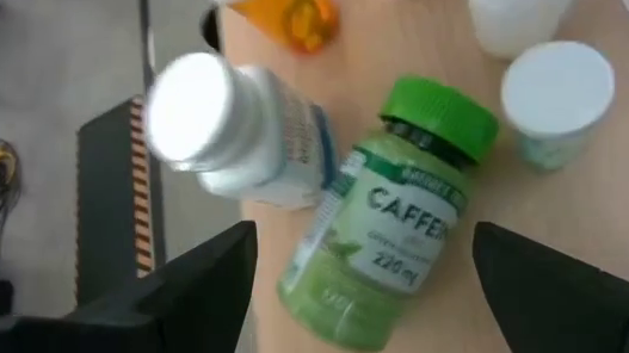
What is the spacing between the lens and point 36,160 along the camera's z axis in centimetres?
216.6

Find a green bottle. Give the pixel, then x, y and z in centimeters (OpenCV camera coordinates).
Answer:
(382, 233), at (2.3, 1.9, 12.8)

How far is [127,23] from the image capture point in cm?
199.1

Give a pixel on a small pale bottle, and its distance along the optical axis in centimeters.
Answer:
(555, 103), 9.8 centimeters

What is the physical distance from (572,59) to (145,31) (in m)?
2.134

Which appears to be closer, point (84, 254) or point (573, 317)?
point (573, 317)

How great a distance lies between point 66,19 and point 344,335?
9.023 feet

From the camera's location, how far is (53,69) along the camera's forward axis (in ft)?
7.350

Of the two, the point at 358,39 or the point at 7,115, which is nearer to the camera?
the point at 358,39

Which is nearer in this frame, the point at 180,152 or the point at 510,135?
the point at 180,152

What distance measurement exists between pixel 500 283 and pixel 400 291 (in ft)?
0.152

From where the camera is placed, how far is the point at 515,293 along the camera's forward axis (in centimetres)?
8.4

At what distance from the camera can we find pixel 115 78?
6.447 feet

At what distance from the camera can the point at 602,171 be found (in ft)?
0.457

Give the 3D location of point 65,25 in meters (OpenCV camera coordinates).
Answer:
(-1.436, -0.871, 2.258)

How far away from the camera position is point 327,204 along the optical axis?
14.2cm

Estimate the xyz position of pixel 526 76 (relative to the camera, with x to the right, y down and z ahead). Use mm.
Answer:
(58, -27, 102)

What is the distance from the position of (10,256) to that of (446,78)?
8.593ft

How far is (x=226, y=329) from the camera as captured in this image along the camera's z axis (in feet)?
0.281
